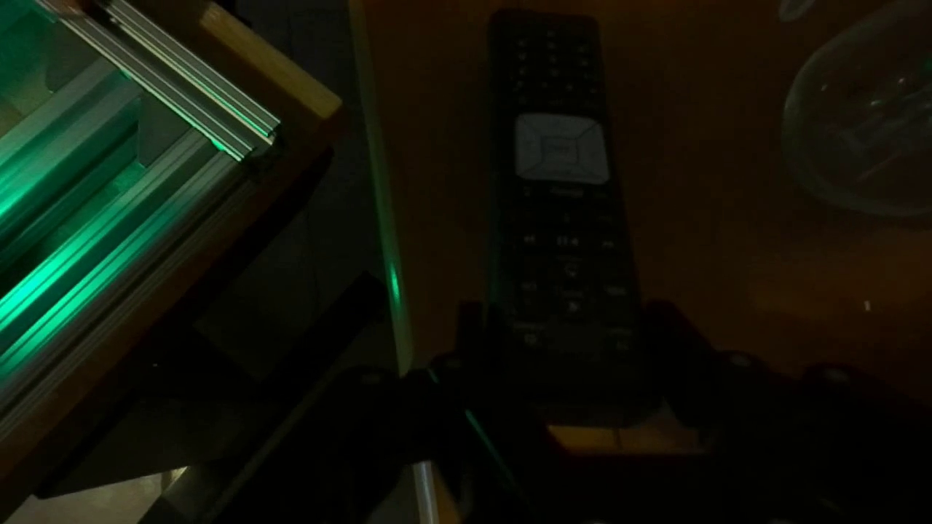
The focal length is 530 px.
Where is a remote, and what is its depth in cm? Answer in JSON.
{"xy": [564, 297], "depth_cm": 15.1}
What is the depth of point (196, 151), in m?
0.312
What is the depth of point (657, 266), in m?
0.247
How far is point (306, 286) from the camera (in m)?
1.084
